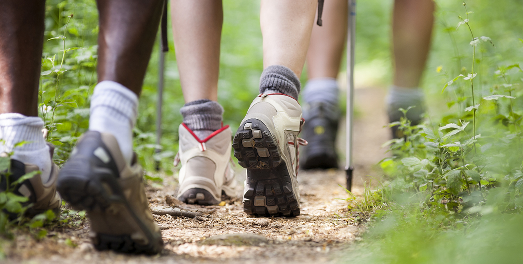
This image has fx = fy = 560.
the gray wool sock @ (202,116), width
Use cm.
8.5 cm
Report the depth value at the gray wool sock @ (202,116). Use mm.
1208 mm
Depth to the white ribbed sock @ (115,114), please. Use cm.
77.4 cm
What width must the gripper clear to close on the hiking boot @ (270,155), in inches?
4.6 in
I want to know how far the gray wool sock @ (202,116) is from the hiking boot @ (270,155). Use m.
0.276 m
